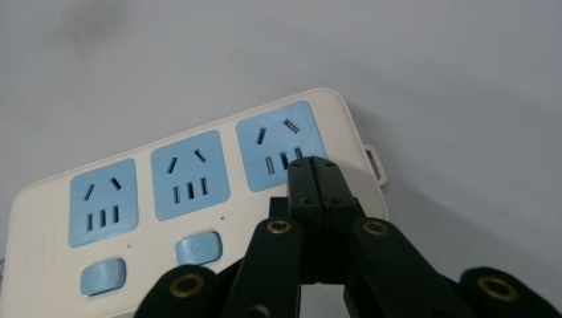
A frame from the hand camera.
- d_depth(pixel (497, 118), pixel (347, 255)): 6.0 cm.
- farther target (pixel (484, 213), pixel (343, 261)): Pixel (484, 213).
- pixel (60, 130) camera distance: 18.6 cm.
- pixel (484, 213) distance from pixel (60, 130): 24.3 cm.
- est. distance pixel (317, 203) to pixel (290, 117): 5.7 cm.
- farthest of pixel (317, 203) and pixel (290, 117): Pixel (290, 117).
